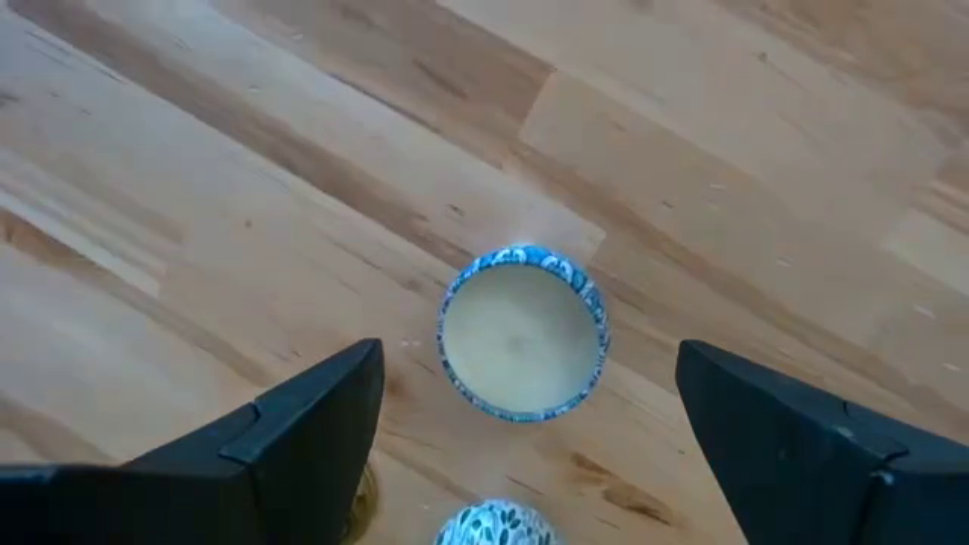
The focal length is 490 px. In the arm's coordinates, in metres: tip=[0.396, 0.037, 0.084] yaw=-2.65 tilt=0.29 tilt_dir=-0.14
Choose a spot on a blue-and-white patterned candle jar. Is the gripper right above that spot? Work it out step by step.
Blue-and-white patterned candle jar: at (523, 320)
Going straight down, the gripper lands at: (567, 295)
Gap right in the image ~ -0.015 m
Gap up in the image ~ -0.010 m
Image right, in the arm's axes = (cos(yaw), sin(yaw)) = (cos(-2.65), sin(-2.65)) = (-0.882, -0.472)
Image up, in the arm's axes = (-sin(yaw), cos(yaw)) = (0.472, -0.882)
Move = gap right * image right + gap up * image up = -0.015 * (-0.882, -0.472) + (-0.010) * (0.472, -0.882) = (0.009, 0.016) m
Target = tip + move = (0.396, 0.037) + (0.009, 0.016) = (0.405, 0.053) m
Length of the move = sqrt(0.009**2 + 0.016**2) = 0.018 m
Lined up (within 0.02 m)? 0.018 < 0.02, so yes
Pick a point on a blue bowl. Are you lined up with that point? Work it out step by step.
Blue bowl: at (517, 256)
Going straight down, the gripper lands at: (567, 295)
Gap right in the image ~ -0.018 m
Gap up in the image ~ 0.013 m
Image right, in the arm's axes = (cos(yaw), sin(yaw)) = (cos(-2.65), sin(-2.65)) = (-0.882, -0.472)
Image up, in the arm's axes = (-sin(yaw), cos(yaw)) = (0.472, -0.882)
Move = gap right * image right + gap up * image up = -0.018 * (-0.882, -0.472) + 0.013 * (0.472, -0.882) = (0.022, -0.003) m
Target = tip + move = (0.396, 0.037) + (0.022, -0.003) = (0.418, 0.034) m
Length of the move = sqrt(0.022**2 + (-0.003)**2) = 0.022 m
Lined up (within 0.02 m)? 0.022 >= 0.02, so no
